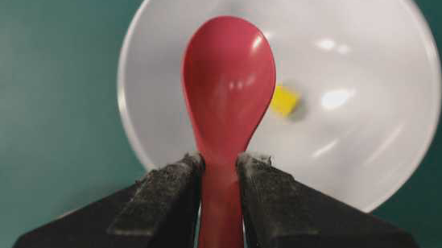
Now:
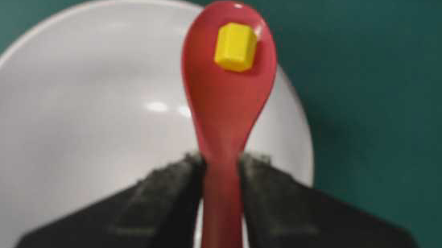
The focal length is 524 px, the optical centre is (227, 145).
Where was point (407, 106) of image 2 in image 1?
out of view
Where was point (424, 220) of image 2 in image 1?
out of view
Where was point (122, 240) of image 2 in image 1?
on the gripper
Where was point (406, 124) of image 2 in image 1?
out of view
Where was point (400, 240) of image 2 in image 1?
on the gripper
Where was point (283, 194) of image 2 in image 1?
on the gripper
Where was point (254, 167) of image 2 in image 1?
on the gripper
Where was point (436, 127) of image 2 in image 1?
out of view
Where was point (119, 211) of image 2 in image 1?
on the gripper
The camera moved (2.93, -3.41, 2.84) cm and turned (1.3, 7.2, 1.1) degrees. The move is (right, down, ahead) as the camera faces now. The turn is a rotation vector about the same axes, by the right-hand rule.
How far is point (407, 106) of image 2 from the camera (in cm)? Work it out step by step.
Same point in image 1: out of view, so can't triangulate
Depth by eye ≈ 30.7 cm
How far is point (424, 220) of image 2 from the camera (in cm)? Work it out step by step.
Same point in image 1: out of view, so can't triangulate
Depth by eye ≈ 29.1 cm
